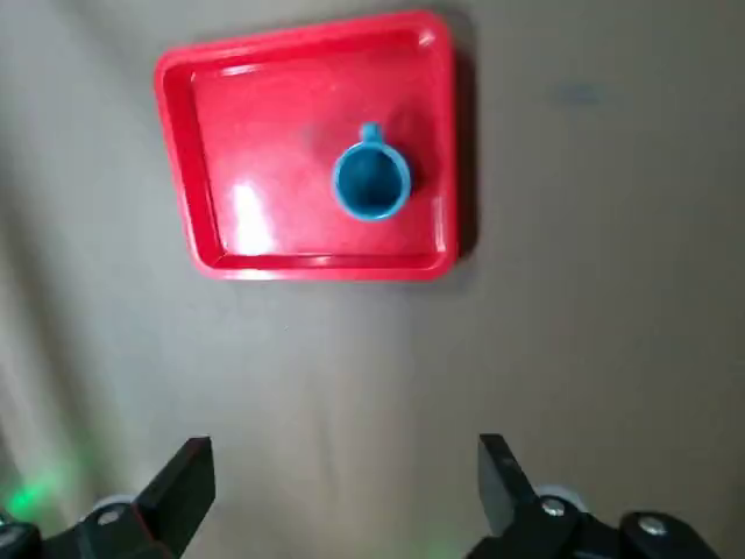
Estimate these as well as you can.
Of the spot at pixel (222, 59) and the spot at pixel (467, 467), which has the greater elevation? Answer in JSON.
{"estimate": "spot at pixel (222, 59)"}

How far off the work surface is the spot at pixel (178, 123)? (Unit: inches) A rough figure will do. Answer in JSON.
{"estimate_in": 1}

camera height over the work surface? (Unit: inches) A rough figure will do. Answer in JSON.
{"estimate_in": 20}

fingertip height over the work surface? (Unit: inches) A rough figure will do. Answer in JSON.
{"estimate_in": 15}

